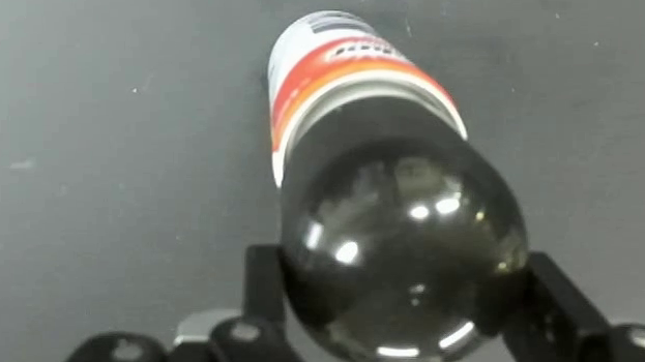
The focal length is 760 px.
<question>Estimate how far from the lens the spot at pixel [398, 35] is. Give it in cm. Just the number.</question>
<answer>33.9</answer>
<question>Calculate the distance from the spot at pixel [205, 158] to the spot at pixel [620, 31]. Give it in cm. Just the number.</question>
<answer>19.2</answer>
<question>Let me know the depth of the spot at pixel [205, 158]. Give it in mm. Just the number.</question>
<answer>349</answer>
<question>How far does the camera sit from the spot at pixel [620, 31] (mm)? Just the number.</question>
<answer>348</answer>
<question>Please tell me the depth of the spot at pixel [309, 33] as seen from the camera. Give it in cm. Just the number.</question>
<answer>28.3</answer>
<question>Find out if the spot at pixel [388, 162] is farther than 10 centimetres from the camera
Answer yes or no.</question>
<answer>yes</answer>
